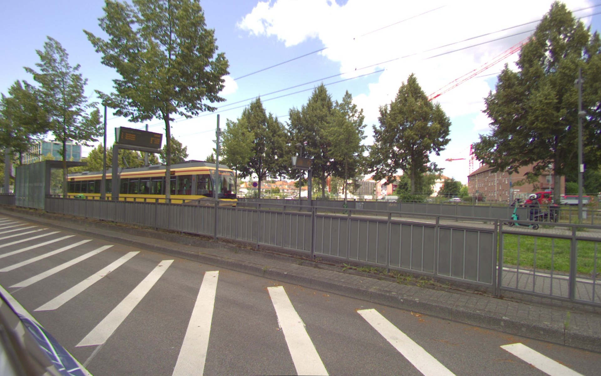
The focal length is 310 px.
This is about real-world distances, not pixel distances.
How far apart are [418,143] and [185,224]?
918 inches

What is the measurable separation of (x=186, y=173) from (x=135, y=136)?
26.8 ft

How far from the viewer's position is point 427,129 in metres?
26.6

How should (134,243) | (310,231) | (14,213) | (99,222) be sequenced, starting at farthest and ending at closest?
1. (14,213)
2. (99,222)
3. (134,243)
4. (310,231)

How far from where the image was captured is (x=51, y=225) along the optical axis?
1316 cm

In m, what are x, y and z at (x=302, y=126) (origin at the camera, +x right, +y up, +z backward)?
(0.72, 5.99, -31.93)

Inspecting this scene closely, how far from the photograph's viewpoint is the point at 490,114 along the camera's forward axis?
2369 centimetres

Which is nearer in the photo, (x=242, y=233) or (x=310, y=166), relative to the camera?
(x=242, y=233)

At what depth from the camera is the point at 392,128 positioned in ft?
86.8

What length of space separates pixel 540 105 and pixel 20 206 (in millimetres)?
32696

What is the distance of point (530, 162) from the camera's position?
22842 mm

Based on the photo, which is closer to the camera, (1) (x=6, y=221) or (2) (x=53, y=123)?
(2) (x=53, y=123)

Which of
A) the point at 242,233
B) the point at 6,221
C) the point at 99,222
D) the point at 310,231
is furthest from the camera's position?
the point at 6,221

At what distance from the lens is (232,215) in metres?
7.05

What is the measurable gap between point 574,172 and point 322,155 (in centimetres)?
2140

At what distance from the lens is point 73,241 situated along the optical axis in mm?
9759

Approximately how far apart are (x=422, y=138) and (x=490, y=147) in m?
5.16

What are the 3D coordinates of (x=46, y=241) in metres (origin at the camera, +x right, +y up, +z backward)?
(-7.80, -1.64, -9.76)

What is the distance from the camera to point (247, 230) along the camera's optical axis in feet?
22.0

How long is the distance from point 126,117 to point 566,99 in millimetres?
23953

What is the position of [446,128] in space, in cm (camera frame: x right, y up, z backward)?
(1327, 502, -2758)

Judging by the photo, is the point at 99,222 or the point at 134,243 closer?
the point at 134,243

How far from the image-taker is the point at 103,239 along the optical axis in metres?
9.68
